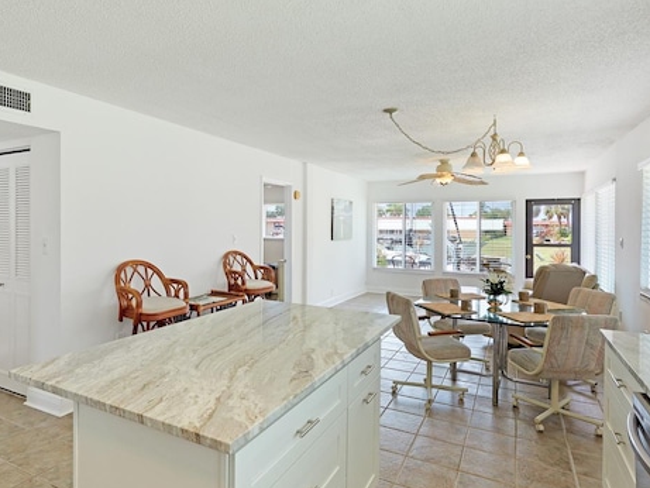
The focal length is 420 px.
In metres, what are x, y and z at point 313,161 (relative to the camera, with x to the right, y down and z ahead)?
(-0.19, -1.28, 6.48)

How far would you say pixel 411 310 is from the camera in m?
3.30

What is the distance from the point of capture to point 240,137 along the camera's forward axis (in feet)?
15.5

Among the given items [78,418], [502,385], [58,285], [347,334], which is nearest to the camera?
[78,418]

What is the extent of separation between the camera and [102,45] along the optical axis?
2.32 metres

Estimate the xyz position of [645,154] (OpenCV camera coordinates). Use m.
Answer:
(2.99, -0.84, 4.10)

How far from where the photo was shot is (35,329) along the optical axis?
3297 millimetres

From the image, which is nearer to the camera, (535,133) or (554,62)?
(554,62)

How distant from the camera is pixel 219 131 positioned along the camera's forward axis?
4.43m

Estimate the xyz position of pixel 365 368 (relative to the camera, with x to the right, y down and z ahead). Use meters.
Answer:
(0.18, 0.57, 1.96)

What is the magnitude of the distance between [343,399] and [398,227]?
757cm

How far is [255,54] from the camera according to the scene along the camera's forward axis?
2.46 metres

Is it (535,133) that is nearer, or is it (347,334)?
(347,334)

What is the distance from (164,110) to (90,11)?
1.72m

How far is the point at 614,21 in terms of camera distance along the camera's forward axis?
2145mm

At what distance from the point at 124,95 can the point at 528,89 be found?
10.0ft

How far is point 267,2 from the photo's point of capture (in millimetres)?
1880

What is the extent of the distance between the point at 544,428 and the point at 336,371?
2.33 meters

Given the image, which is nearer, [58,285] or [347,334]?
[347,334]

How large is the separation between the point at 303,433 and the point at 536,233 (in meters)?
7.75

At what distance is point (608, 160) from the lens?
18.4ft

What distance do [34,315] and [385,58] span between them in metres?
3.31

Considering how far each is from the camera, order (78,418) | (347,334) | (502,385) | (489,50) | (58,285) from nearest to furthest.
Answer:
(78,418) < (347,334) < (489,50) < (58,285) < (502,385)
